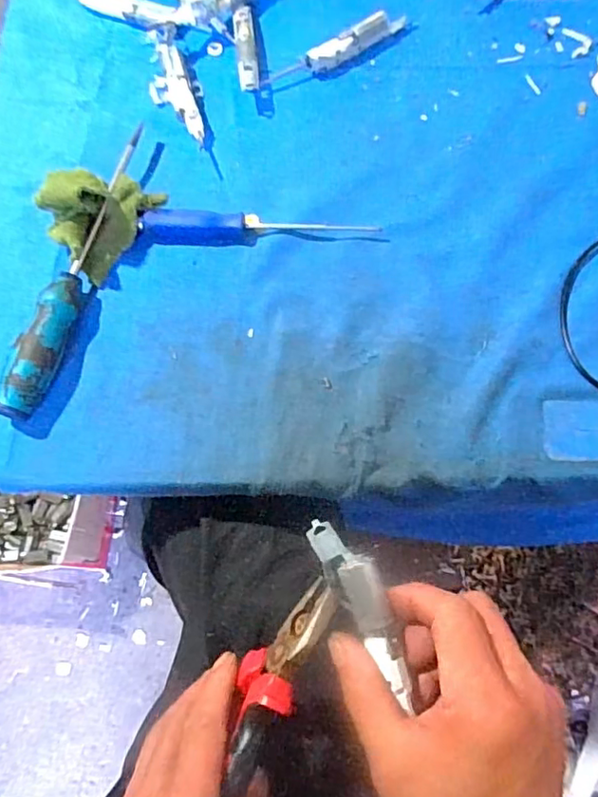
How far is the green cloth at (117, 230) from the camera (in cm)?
42.2
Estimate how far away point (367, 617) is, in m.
0.286
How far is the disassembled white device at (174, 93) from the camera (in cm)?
48.4
